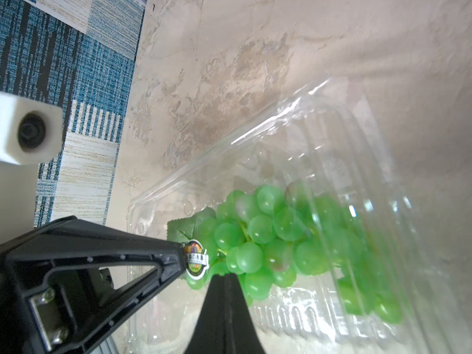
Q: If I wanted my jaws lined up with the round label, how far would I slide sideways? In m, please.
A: 0.02 m to the left.
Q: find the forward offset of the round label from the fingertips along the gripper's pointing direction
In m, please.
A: 0.03 m.
